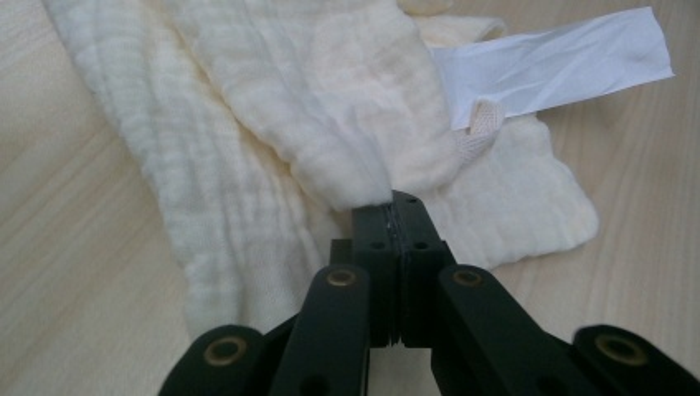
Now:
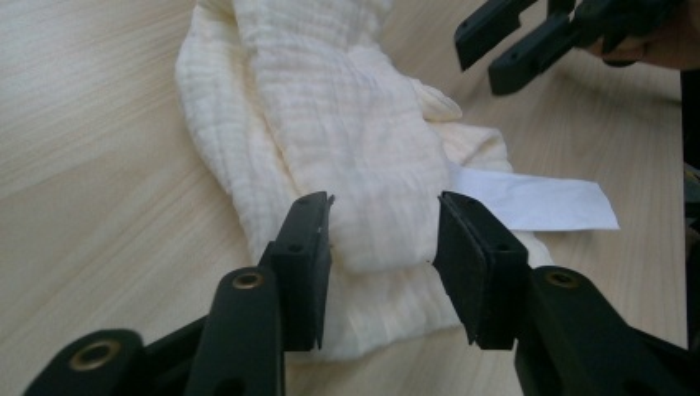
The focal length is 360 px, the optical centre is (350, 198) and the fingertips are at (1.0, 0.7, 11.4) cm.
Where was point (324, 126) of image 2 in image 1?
[261, 33]
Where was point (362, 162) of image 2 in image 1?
[316, 83]
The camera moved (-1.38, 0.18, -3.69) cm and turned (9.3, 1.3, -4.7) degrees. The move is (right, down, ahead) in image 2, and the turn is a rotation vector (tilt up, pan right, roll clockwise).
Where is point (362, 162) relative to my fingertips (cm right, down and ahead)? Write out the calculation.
Match in image 1: (316, 83)
Lens distortion: small
With the camera's turn undone = (316, 83) rotated by (-9.3, -1.3, 4.7) degrees = (316, 142)
Shift in x = 316 - 362 = -46 px
Pixels from centre = 316 - 350 = -34 px
Depth = (focal length * move right - pixels from centre * move ahead) / shift = (360 * (-1.38) - (-34) * (-3.69)) / (-46) = (-496.8 - 125.46) / (-46) = -622.26 / (-46) = 13.5 cm
Right of the camera = (x - centre x) * depth / focal length = (362 - 350) * 13.5 / 360 = 0.5 cm
Down from the camera = (y - centre y) * depth / focal length = (162 - 198) * 13.5 / 360 = -1.4 cm
Offset = (right, down, depth) - fingertips = (0.5, -1.4, 13.5) - (1.0, 0.7, 11.4) = (-0.5, -2.1, 2.1) cm
Between the fingers? no
